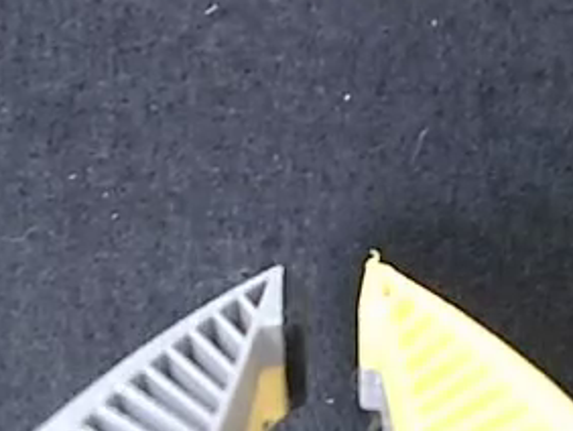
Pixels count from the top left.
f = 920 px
Along the viewing direction, how far away is the point at <212, 139>? [inches] Leave out the unit. Answer: 5.5
Along the viewing direction, how far away is the point at <472, 301>? [inches] Leave out the unit. Answer: 5.1
Along the viewing direction, how far away is the point at <458, 84>? [inches] Leave out the unit. Answer: 5.1
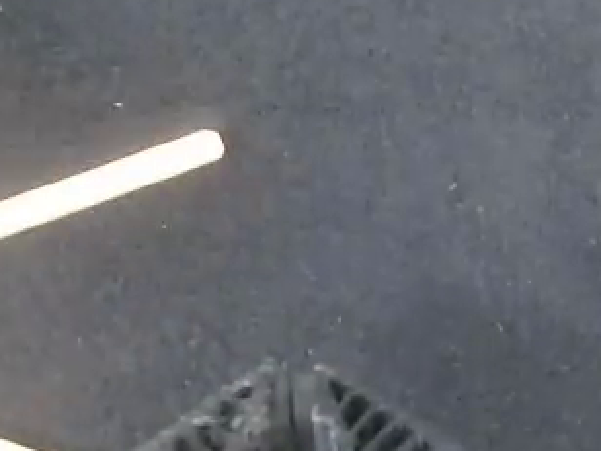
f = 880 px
Along the viewing direction, how far away is the point at <12, 82>? [inches] Leave out the unit. Answer: 6.6
Along the viewing direction, how far away is the point at <422, 418>? [inches] Leave out the unit. Answer: 6.1
Along the viewing direction, how far away is the point at <598, 143>? [inches] Leave out the unit. Answer: 6.4
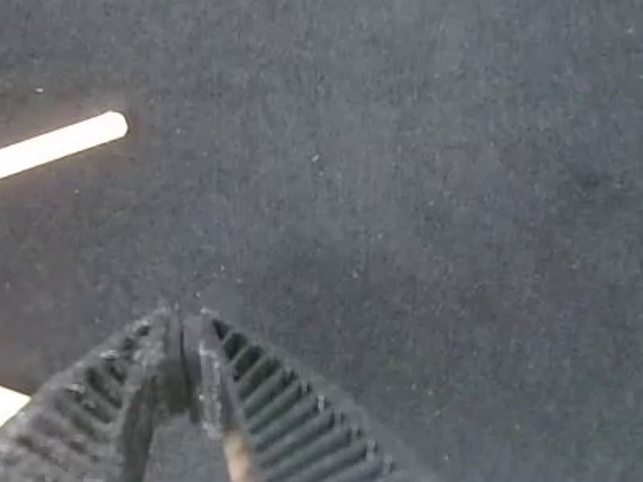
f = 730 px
Along the viewing direction, how far away is the point at <270, 16>? [inches] Leave out the unit. Answer: 6.5
Along the viewing direction, how far away is the point at <556, 330>? [inches] Leave out the unit. Answer: 6.6
Along the viewing direction, how far away is the point at <571, 219>? [inches] Leave out the unit. Answer: 6.7
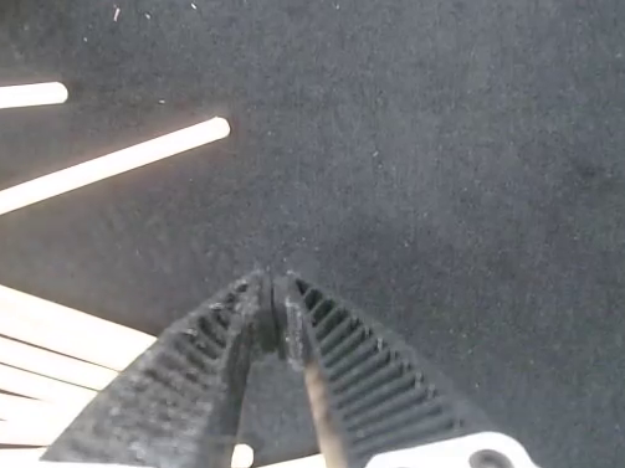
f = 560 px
Along the viewing direction, how far away is the point at <590, 165>? [inches] Leave out the unit. Answer: 6.4
Along the viewing direction, how far away is the point at <27, 88>? [inches] Leave out the unit. Answer: 6.3
Along the viewing direction, how far away is the point at <147, 211>? [inches] Leave out the unit. Answer: 6.2
